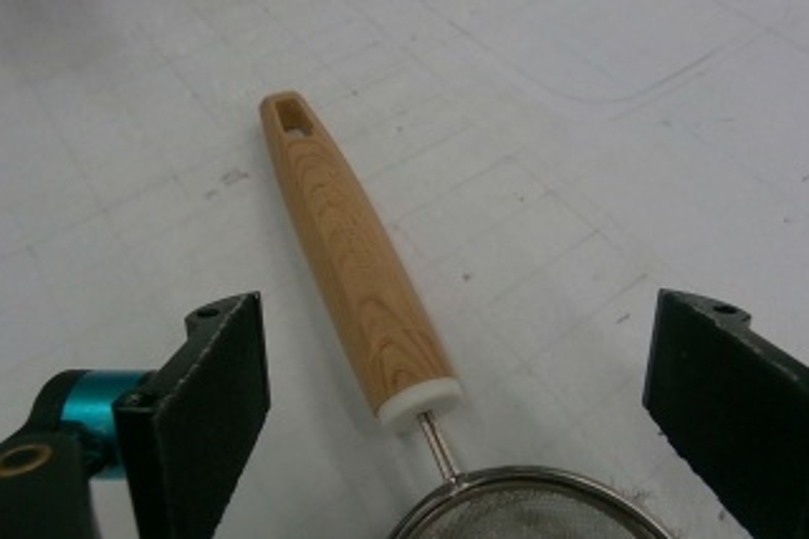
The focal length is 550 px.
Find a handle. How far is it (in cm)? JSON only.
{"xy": [398, 360], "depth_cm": 12.3}
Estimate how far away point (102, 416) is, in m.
0.070
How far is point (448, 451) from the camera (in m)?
0.132
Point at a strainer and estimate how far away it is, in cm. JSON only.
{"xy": [524, 537], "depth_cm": 11.5}
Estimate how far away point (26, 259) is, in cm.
16.4
